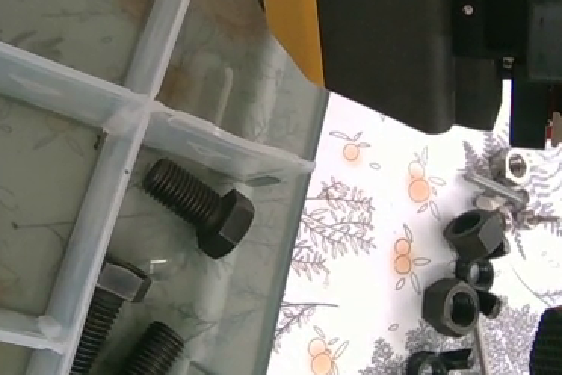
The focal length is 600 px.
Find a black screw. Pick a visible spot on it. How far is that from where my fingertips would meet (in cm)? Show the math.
Where the fingertips would meet: at (250, 338), depth ~ 9.3 cm
Black screw: at (222, 218), depth ~ 22.0 cm
Ahead = object depth - fingertip depth = 22.0 - 9.3 = 12.7 cm
Right of the fingertips ~ -0.8 cm
Down from the fingertips ~ 0.3 cm
Straight-line distance = sqrt(ahead**2 + right**2 + down**2) = sqrt(12.7**2 + (-0.8)**2 + 0.3**2) = 12.7 cm
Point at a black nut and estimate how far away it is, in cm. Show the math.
Pixel: (450, 304)
Opposite edges: (450, 278), (450, 336)
Size in the image = 336 - 278 = 58 px
Real size ~ 2.6 cm
Depth = focal length * real size / size in the image = 600 * 2.6 / 58 = 26.9 cm
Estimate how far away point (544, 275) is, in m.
0.318
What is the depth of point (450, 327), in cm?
26.9
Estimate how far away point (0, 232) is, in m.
0.209
